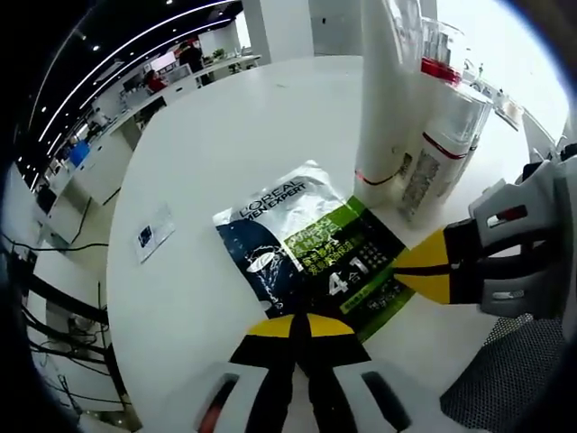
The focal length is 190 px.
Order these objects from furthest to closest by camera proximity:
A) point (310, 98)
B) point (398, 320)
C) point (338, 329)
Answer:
1. point (310, 98)
2. point (398, 320)
3. point (338, 329)

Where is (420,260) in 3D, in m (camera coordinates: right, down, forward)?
(0.076, 0.020, 0.099)

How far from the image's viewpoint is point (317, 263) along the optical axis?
0.14 metres

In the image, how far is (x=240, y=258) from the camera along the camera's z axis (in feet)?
0.48

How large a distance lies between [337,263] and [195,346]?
0.13 metres

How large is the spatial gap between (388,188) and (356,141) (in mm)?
107

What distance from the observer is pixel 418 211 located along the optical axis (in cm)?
12.9

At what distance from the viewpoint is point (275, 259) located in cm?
14.3

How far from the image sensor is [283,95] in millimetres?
345

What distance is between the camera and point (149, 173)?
0.849ft

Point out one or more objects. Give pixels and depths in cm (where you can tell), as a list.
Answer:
- flat sachet (311, 260): 13.9 cm
- white table (208, 153): 24.6 cm
- tall white tube (386, 86): 7.1 cm
- red band (440, 69)

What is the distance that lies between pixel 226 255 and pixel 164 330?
95 mm

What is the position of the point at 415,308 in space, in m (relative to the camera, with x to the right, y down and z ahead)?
(0.086, 0.059, 0.112)

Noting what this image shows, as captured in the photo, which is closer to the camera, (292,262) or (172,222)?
(292,262)

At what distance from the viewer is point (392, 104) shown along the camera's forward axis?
80 mm

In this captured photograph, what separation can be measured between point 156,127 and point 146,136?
1.87 inches

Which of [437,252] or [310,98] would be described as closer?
[437,252]

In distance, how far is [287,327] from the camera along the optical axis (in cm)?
8.7
